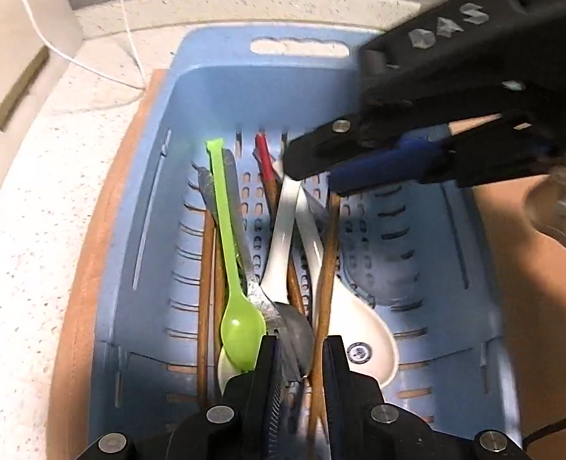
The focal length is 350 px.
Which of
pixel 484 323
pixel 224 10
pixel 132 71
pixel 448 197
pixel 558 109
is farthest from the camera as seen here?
pixel 224 10

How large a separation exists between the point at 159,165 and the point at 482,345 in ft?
0.633

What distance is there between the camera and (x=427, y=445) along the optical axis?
0.060 meters

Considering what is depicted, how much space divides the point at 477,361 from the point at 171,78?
24.1cm

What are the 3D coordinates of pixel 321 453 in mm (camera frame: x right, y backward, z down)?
(20, -166, 123)

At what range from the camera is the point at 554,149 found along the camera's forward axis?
0.292 feet

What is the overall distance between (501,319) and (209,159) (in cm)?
21.9

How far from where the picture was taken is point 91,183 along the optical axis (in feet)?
0.861

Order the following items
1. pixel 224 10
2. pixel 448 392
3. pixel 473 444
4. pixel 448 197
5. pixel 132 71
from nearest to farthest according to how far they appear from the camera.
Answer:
pixel 473 444, pixel 448 392, pixel 448 197, pixel 132 71, pixel 224 10

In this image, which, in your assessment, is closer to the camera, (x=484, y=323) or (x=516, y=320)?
(x=484, y=323)

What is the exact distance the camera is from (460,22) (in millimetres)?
70

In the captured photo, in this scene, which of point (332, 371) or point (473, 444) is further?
point (332, 371)

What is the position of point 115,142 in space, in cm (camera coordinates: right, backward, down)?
(-15.0, -28.5, -7.9)

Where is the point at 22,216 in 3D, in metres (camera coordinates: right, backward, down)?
(-0.224, -0.244, -0.016)

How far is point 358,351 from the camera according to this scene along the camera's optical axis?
0.184 m

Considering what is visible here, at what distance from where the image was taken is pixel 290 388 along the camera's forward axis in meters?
0.176

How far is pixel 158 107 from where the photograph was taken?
0.645ft

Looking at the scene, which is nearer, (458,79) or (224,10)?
(458,79)

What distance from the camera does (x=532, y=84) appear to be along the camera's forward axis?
8.2 cm

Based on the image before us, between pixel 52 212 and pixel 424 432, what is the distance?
29.4cm

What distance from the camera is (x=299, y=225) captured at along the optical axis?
221 millimetres

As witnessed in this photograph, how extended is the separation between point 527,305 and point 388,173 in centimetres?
14.8

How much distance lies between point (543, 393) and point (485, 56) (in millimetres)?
210
